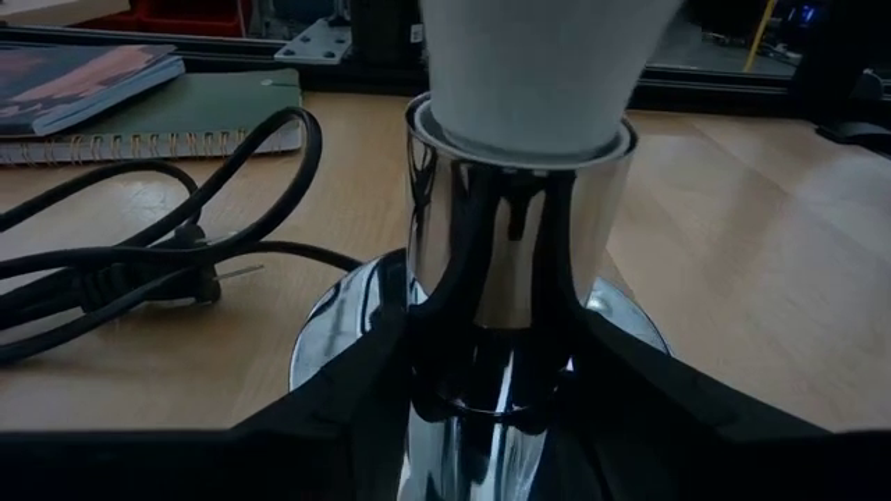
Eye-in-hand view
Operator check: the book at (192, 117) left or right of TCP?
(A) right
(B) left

B

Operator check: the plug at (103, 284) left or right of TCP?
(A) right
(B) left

B

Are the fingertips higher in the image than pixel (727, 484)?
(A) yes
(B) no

A

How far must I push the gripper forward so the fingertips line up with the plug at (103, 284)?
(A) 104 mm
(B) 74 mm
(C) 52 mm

C

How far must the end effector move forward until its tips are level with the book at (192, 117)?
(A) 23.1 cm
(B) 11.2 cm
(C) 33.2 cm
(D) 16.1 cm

A

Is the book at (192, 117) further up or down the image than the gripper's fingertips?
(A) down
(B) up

B

